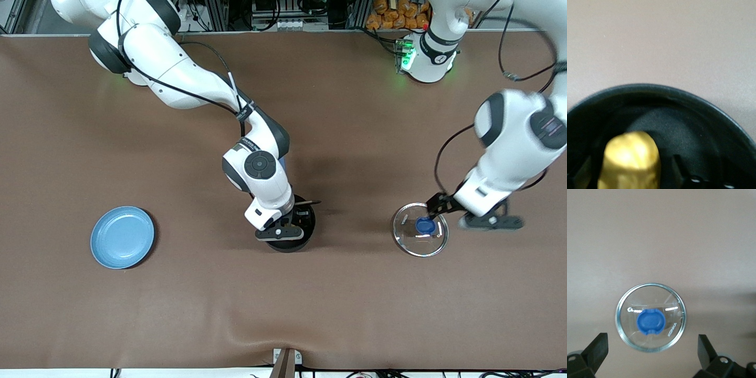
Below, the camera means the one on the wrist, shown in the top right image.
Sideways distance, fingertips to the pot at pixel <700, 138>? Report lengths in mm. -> Right 74 millimetres.
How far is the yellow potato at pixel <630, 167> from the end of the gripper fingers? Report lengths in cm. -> ~1.7 centimetres.
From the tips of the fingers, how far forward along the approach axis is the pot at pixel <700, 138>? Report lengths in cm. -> ~1.3 centimetres.
